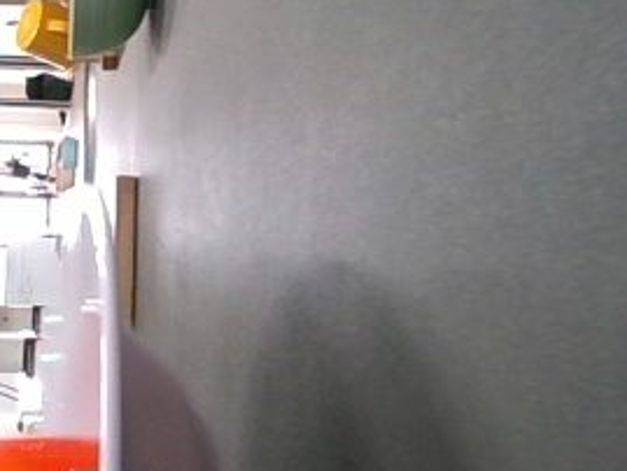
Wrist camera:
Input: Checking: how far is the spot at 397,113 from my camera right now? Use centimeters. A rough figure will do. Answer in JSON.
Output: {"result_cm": 18}
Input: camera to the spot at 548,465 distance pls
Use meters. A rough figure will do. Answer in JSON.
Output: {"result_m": 0.12}
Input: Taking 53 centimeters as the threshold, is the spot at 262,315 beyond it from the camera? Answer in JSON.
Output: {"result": false}
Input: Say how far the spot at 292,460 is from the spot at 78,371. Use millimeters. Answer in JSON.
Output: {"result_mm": 61}
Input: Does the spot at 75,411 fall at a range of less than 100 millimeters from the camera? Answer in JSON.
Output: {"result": false}
